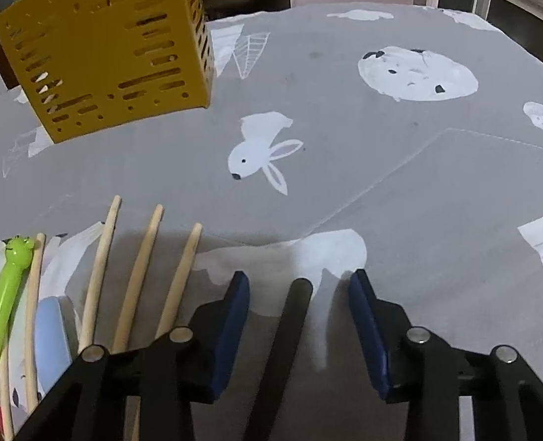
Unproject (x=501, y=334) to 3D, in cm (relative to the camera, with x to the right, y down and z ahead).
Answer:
(9.6, 5.2, 9.7)

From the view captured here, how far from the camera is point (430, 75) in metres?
0.21

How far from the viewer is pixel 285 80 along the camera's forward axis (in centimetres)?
21.3

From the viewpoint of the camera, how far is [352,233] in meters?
0.14

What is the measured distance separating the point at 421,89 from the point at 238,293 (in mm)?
197

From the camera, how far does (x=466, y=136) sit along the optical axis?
0.16m

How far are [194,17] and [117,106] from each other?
3.41 inches

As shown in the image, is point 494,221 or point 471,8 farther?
point 471,8

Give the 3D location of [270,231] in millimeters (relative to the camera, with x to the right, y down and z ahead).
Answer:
(0, 5, 141)

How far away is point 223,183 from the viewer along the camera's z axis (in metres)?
0.16

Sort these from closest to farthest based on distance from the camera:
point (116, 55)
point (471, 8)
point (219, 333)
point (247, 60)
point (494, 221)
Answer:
1. point (219, 333)
2. point (494, 221)
3. point (116, 55)
4. point (247, 60)
5. point (471, 8)

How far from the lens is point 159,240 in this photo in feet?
0.47

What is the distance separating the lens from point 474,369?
0.06m

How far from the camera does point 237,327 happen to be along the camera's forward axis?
0.10 meters

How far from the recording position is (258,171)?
0.534ft

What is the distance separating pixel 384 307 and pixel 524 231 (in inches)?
4.15

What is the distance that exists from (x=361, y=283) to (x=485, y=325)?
0.06m

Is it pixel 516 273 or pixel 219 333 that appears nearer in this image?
pixel 219 333

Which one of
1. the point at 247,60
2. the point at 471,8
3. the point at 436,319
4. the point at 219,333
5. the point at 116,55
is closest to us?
the point at 219,333

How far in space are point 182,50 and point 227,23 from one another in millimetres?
157

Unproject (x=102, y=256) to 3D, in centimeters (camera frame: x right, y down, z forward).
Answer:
(-8.6, 2.0, 13.9)

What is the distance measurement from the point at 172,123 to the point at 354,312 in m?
0.17

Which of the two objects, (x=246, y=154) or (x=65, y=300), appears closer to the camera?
(x=65, y=300)
